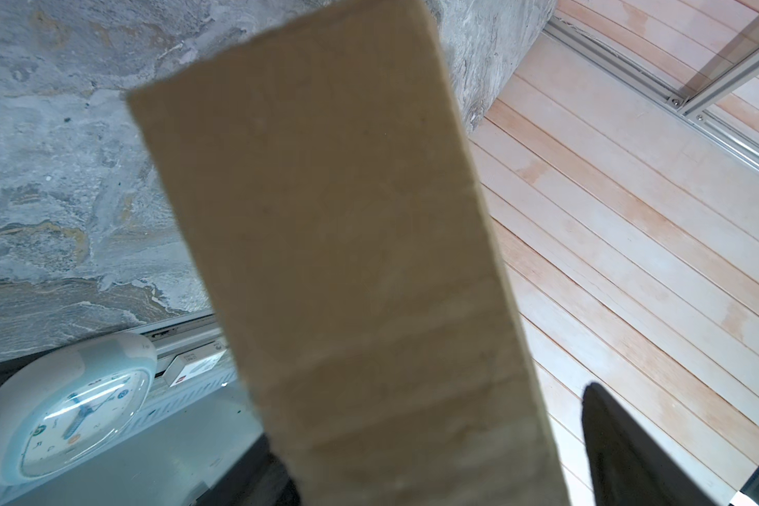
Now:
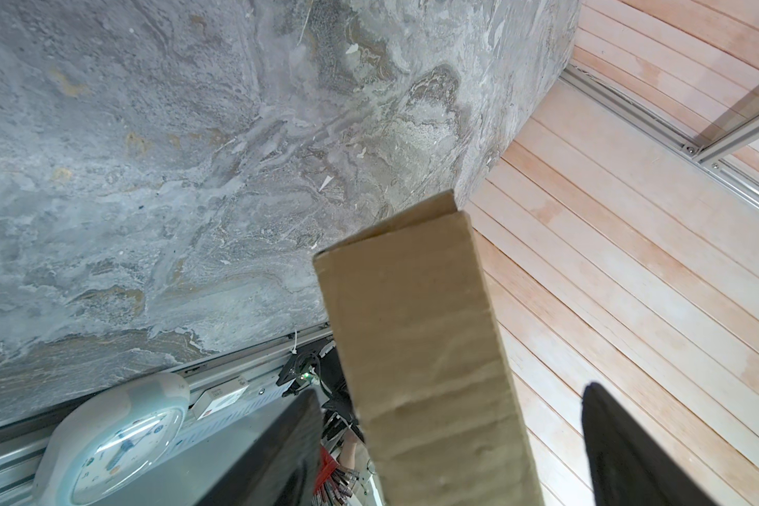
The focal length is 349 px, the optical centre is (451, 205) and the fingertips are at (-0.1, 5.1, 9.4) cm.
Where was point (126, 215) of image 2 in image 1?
[48, 128]
